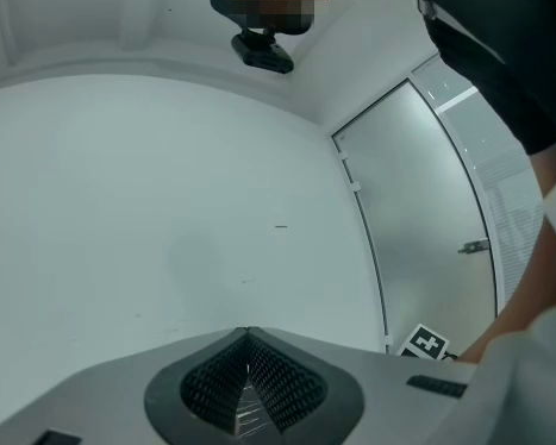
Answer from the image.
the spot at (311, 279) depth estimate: 104 centimeters.
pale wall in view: Yes.
